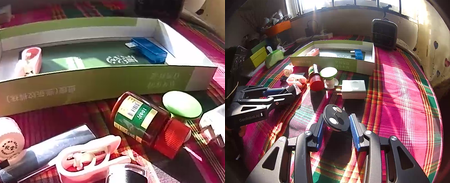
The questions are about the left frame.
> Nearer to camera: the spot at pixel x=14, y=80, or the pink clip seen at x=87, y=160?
pink clip seen at x=87, y=160
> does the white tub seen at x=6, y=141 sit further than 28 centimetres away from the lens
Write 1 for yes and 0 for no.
0
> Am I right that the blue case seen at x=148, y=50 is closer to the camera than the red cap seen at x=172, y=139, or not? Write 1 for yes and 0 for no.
0
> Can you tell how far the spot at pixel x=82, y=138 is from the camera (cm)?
14.4
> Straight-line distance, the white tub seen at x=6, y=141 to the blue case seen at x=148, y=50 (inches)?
8.0
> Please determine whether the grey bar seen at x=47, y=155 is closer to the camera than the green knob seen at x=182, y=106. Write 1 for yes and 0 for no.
1
